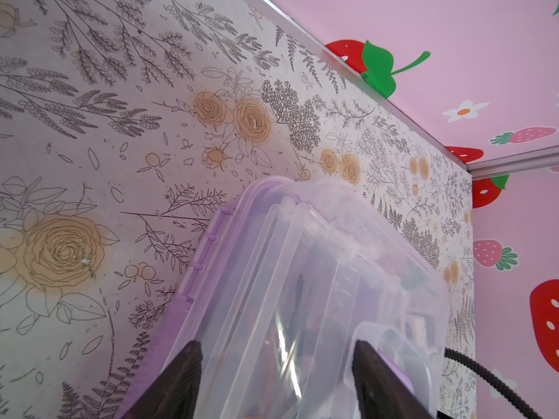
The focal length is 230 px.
### If I drew a straight line from the point at (103, 359) to the point at (354, 115), how long would it be?
A: 83.9 cm
B: 22.6 cm
C: 54.1 cm
D: 34.9 cm
D

### Please verify whether the lens is less than 60 cm from the point at (357, 72).
A: No
B: Yes
B

### Estimate depth: the point at (103, 359).
A: 14.7 cm
B: 8.6 cm
A

### If you measured straight from the point at (368, 57) to the point at (357, 72) with a ruler, what would you get?
A: 2.8 cm
B: 1.6 cm
A

### Along the viewing direction, how far away is the point at (354, 115)?
A: 14.9 cm
B: 71.1 cm
C: 155.4 cm
D: 32.5 cm
D

### How far away from the viewer does the point at (368, 57) sit?
A: 67.7 cm
B: 33.8 cm
B

### Could you check which is nearer to the camera, the point at (334, 98) or the point at (157, 264)?
A: the point at (334, 98)
B: the point at (157, 264)
B

